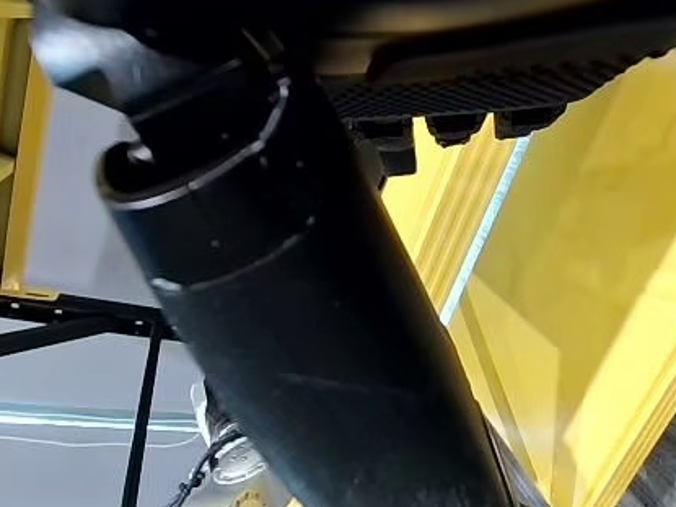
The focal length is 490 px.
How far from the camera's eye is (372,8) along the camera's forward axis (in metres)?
0.056

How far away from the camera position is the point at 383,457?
7.6 centimetres

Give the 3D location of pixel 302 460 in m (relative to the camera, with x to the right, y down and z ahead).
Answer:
(-0.005, 0.032, 0.077)

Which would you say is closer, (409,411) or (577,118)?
(409,411)

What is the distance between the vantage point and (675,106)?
0.529m

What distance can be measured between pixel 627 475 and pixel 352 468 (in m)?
0.598

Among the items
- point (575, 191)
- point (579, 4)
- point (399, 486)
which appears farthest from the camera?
point (575, 191)

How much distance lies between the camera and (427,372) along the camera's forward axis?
2.90 inches

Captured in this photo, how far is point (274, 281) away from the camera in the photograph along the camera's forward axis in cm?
6.4

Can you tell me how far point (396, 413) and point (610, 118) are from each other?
2.246 feet

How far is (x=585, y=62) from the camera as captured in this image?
0.067 m

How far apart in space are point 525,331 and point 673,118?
340 mm

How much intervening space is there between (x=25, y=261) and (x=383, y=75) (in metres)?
0.742

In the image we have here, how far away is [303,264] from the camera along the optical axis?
0.064 meters

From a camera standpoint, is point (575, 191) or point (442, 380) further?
point (575, 191)

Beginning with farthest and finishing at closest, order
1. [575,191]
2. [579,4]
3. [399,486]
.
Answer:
[575,191]
[399,486]
[579,4]

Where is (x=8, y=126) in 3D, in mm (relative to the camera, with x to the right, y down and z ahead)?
(-366, -143, 601)

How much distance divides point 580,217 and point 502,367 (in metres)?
0.258

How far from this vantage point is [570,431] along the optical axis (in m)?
0.583

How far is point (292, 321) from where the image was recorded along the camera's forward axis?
0.066 meters

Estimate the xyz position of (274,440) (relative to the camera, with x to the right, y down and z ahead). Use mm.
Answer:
(-10, 29, 76)

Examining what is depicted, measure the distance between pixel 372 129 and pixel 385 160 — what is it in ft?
0.054

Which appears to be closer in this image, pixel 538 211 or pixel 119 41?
pixel 119 41
